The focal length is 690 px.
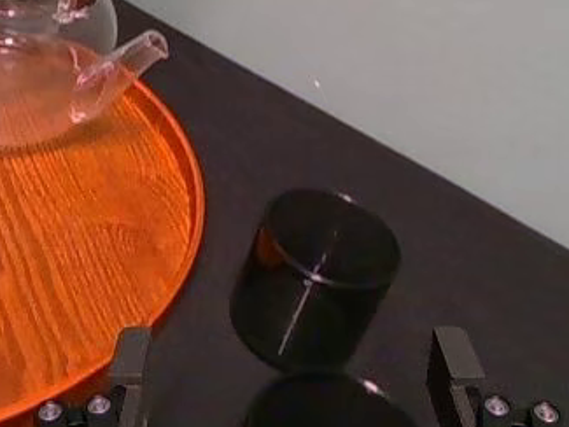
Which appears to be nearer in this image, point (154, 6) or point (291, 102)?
point (291, 102)

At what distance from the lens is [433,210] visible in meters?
0.459

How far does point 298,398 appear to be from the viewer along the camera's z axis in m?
0.267

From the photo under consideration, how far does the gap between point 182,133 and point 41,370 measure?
6.97 inches

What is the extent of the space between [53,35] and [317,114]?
225mm

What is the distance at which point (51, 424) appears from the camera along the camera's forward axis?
152mm

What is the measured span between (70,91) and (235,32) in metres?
0.222

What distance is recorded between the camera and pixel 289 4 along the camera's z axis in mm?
515

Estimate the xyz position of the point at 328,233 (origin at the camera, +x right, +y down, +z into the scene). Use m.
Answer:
(0.022, 0.009, 0.347)

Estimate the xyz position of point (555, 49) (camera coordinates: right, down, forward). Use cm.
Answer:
(17.6, -10.6, 44.2)

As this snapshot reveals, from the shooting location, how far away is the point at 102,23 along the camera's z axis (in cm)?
35.9

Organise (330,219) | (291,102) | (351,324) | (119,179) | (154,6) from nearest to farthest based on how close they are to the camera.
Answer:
(351,324), (330,219), (119,179), (291,102), (154,6)

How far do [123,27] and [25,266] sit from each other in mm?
280

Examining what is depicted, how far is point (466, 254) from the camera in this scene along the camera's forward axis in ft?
1.418

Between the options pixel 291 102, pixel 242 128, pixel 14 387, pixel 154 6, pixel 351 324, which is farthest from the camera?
pixel 154 6

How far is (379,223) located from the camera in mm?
335

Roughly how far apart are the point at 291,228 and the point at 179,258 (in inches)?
2.30

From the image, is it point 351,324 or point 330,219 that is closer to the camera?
point 351,324

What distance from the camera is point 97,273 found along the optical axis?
12.72 inches

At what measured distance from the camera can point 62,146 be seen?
0.387m

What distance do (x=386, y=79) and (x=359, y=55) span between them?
2.7 centimetres

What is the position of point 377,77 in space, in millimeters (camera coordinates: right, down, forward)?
(69, -101, 507)

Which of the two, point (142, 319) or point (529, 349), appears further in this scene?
point (529, 349)
